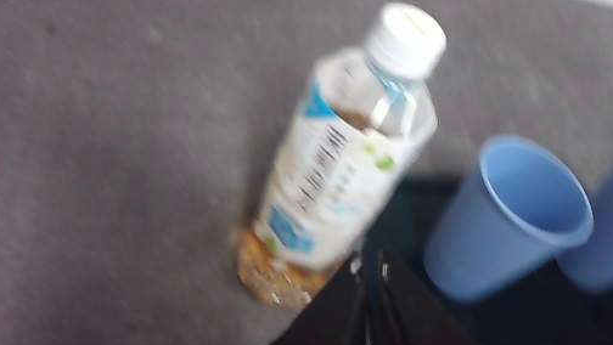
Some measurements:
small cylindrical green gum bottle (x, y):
Not in frame.
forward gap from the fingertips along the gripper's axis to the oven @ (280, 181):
No oven in this image.
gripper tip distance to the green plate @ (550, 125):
Not visible.
end effector approach distance the pale bottle @ (341, 162):
13.8 cm.
